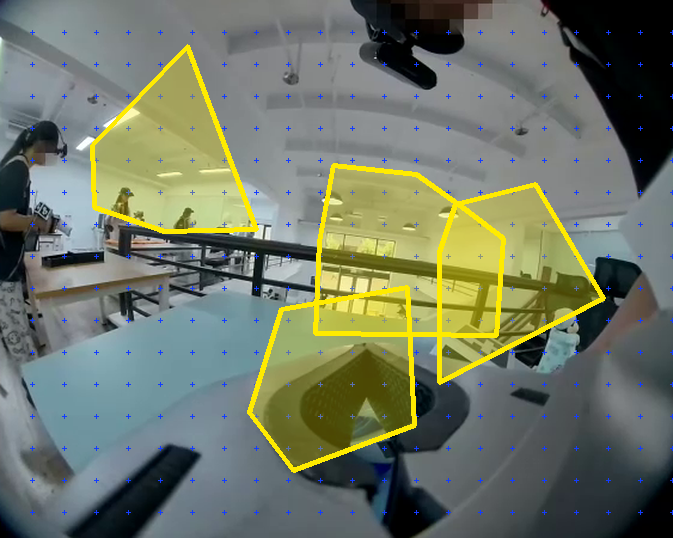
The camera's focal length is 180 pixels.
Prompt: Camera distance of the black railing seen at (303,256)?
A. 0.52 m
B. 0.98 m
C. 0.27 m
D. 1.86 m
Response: B

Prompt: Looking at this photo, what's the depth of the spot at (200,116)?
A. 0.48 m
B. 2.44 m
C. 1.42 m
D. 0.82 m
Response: C

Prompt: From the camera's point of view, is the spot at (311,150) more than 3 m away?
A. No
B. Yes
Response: B

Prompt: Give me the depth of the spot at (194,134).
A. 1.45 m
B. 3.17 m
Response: A

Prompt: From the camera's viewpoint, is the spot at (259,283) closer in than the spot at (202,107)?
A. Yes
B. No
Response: A

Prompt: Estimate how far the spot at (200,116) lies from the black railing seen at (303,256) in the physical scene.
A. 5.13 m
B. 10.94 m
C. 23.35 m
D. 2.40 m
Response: D

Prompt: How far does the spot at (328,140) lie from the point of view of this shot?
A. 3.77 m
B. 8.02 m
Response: A

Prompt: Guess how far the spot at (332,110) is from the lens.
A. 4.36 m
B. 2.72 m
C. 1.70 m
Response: B

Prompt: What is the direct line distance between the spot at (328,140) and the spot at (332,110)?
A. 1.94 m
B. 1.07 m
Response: B

